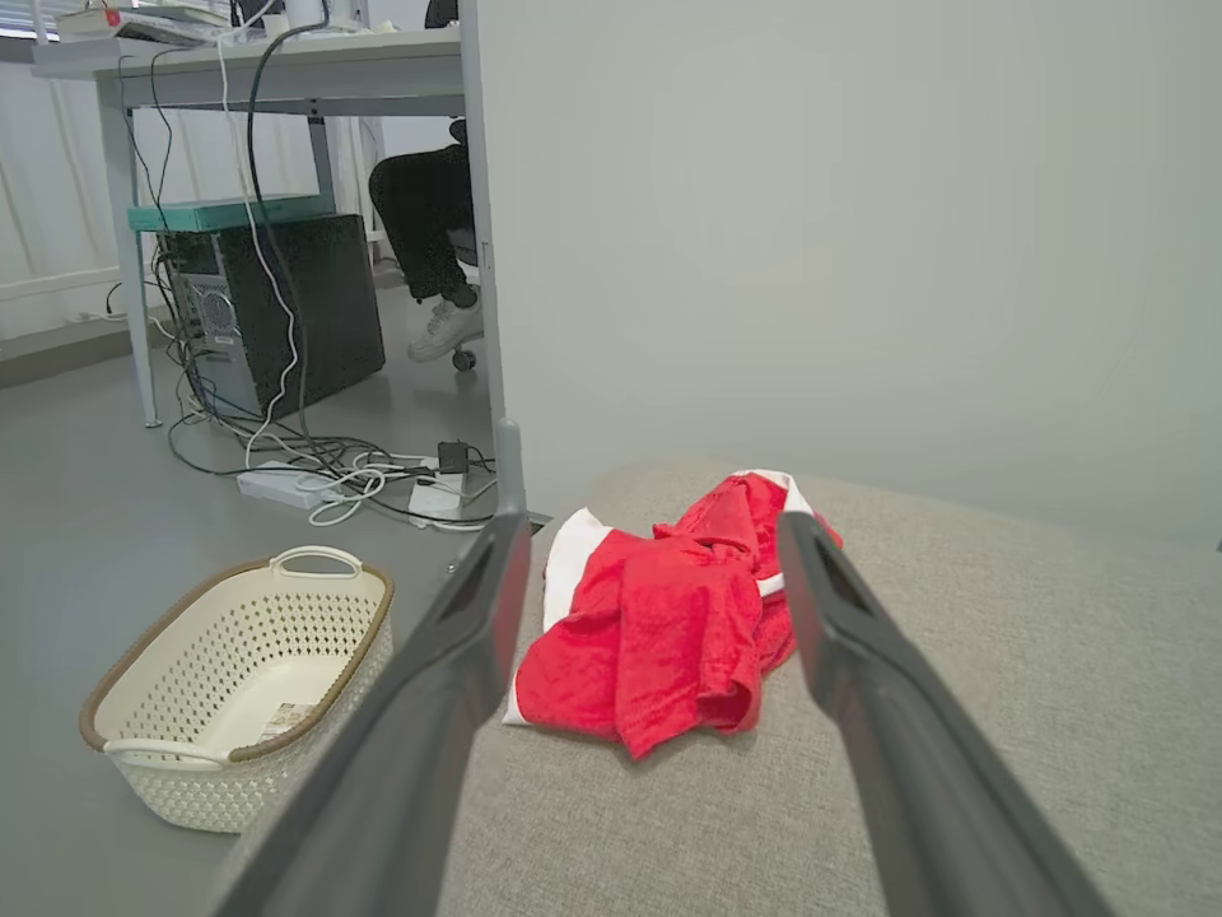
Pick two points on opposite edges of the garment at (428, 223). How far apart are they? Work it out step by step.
Physical size ≈ 39.2 cm
Endpoints: (414, 153), (442, 292)
Apparent size = √((442 - 414)² + (292 - 153)²) = 142 px
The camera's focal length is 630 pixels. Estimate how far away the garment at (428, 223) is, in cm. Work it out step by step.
Distance = focal length × physical size / apparent size = 630 × 39.2 / 142 = 173.9 cm
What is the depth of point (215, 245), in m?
1.438
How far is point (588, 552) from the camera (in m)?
0.393
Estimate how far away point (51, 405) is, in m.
1.786
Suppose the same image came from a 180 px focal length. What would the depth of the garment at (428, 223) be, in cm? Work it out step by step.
Distance = focal length × physical size / apparent size = 180 × 39.2 / 142 = 49.7 cm
